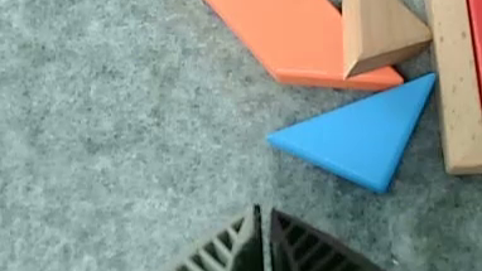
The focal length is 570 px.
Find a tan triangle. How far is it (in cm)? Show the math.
Location: (376, 24)
Edges: (342, 18), (416, 16)
Span in the image = √((416 - 342)² + (18 - 16)²) = 74 px
True span ≈ 2.0 cm
Depth = focal length · true span / span in the image = 570 · 2.0 / 74 = 15.4 cm
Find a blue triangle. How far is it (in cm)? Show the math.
Location: (360, 134)
Edges: (349, 104), (383, 192)
Span in the image = √((383 - 349)² + (192 - 104)²) = 94 px
True span ≈ 2.5 cm
Depth = focal length · true span / span in the image = 570 · 2.5 / 94 = 15.2 cm
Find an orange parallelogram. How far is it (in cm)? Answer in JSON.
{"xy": [279, 19], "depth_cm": 15.9}
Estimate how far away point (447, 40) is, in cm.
15.1
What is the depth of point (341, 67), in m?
0.153
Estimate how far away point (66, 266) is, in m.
0.155
